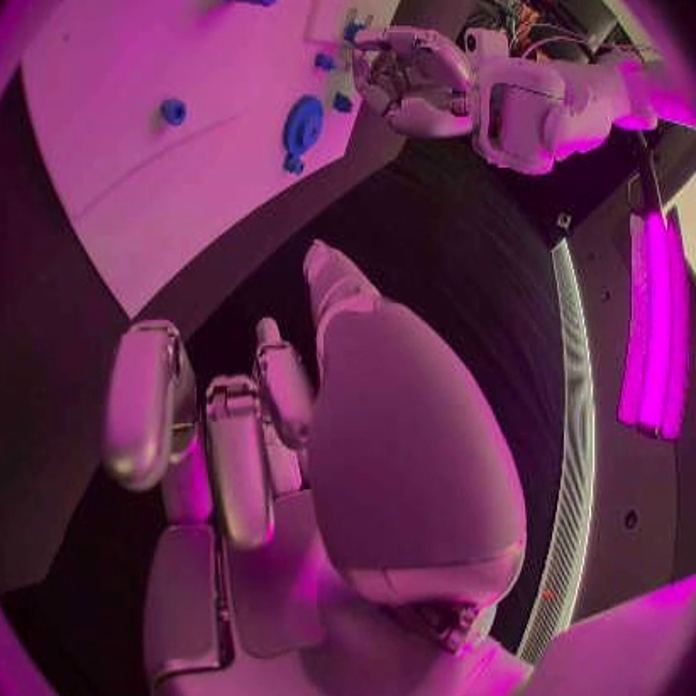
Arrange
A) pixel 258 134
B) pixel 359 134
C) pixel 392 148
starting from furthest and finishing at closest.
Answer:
pixel 392 148 > pixel 359 134 > pixel 258 134

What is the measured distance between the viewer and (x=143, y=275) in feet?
0.496

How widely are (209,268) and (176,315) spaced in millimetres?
64

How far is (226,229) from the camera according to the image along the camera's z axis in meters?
0.232

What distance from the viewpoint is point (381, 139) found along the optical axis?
0.476 meters

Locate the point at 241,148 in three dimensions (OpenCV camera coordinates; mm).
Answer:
(-101, -156, 173)

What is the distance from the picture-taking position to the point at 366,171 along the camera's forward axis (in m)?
0.545

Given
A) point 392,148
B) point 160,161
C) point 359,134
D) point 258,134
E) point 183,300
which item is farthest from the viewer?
point 392,148

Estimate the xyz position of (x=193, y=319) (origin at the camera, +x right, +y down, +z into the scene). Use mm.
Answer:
(-217, -34, 277)

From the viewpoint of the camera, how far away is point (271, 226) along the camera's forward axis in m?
0.329

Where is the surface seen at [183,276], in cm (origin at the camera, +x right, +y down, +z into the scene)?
(-18.4, -6.5, 21.1)

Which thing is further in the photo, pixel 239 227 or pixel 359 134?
pixel 359 134

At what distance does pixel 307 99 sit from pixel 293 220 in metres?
0.201

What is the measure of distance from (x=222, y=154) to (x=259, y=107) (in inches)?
1.99

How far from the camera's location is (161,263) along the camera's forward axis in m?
0.167

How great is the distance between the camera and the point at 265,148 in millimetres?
201

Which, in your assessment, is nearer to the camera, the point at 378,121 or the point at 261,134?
the point at 261,134

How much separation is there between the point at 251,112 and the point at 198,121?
5.9 cm

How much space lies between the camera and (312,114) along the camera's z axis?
0.682ft

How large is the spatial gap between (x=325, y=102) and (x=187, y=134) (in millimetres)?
194

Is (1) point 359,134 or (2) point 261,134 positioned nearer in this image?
(2) point 261,134

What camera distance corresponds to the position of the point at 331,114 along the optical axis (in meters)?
0.255

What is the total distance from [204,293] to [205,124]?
0.614ft
